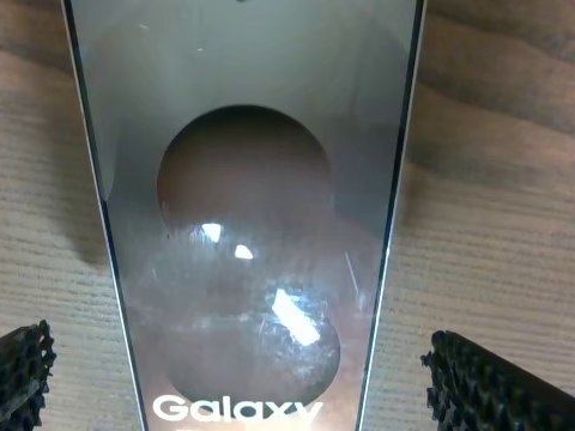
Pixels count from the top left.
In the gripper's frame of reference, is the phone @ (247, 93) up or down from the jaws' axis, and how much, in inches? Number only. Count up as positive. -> 2.3
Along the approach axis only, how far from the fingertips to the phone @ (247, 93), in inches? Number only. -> 0.8
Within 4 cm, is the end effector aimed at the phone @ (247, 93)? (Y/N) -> N
